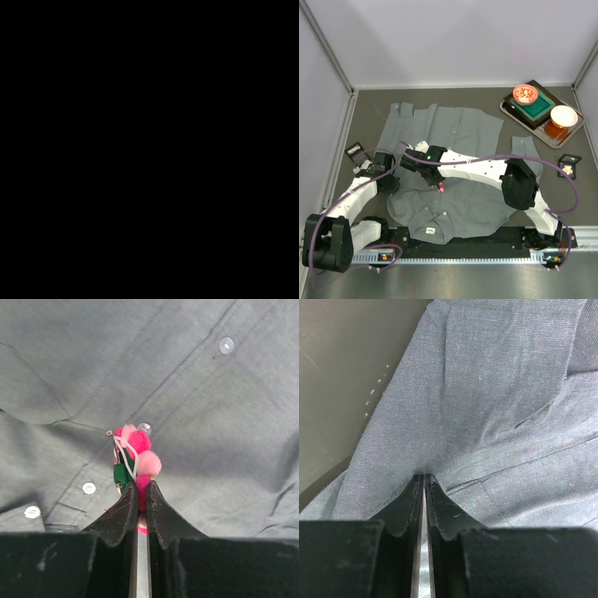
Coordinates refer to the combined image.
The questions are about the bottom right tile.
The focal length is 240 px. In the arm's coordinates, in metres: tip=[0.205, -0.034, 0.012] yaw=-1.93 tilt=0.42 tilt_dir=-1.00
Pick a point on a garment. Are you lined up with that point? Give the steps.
Garment: pixel (492, 405)
Spot straight below the gripper: (423, 480)
Gap right in the image ≈ 0.034 m
Gap up in the image ≈ 0.049 m
Image right, in the arm's axes = (cos(yaw), sin(yaw)) = (cos(-1.93), sin(-1.93)) = (-0.352, -0.936)
Image up, in the arm's axes = (-sin(yaw), cos(yaw)) = (0.936, -0.352)
Move = gap right * image right + gap up * image up = 0.034 * (-0.352, -0.936) + 0.049 * (0.936, -0.352) = (0.034, -0.049) m
Target = tip + move = (0.205, -0.034) + (0.034, -0.049) = (0.239, -0.083) m
Distance to move = sqrt(0.034^2 + (-0.049)^2) = 0.060 m
Lined up (within 0.02 m)? 0.060 >= 0.02, so no
